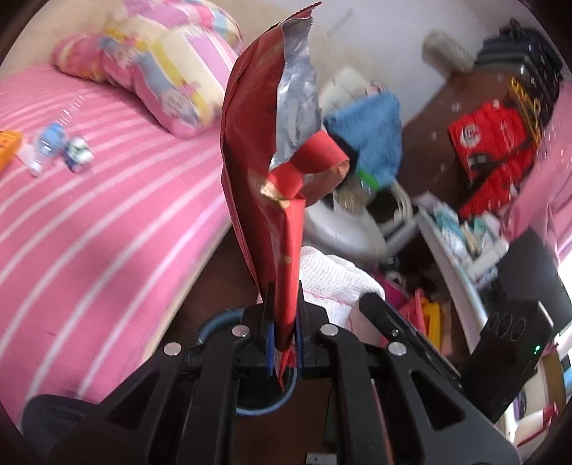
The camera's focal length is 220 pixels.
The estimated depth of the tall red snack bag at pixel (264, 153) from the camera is 6 cm.
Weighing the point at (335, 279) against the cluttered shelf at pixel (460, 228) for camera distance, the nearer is the point at (335, 279).
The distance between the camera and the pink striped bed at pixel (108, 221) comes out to 27 cm.
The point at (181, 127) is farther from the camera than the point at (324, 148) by 47 cm.
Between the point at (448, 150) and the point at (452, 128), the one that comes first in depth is the point at (452, 128).
